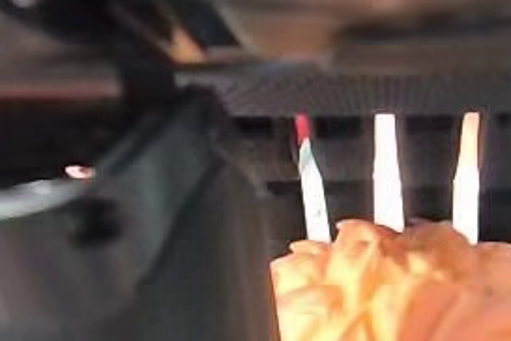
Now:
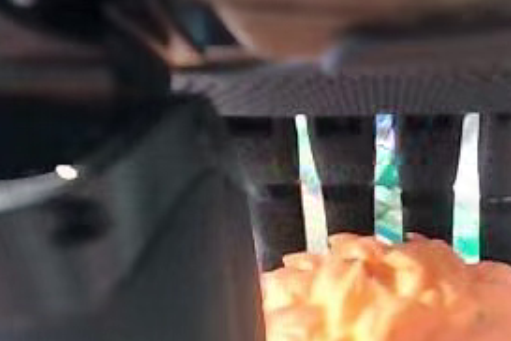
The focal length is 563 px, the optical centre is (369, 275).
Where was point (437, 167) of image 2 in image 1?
on the gripper
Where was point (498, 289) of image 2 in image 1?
moved
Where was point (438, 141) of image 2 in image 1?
on the gripper
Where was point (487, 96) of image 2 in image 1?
on the gripper
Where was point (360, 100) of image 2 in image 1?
on the gripper
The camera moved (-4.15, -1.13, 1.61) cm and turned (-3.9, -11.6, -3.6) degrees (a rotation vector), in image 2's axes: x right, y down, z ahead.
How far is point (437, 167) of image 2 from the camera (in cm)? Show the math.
In image 1: it moves with the camera, so can't triangulate
Depth by eye ≈ 12.1 cm
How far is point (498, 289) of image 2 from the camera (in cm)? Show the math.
In image 1: it moved, so can't triangulate
Depth by eye ≈ 10.7 cm
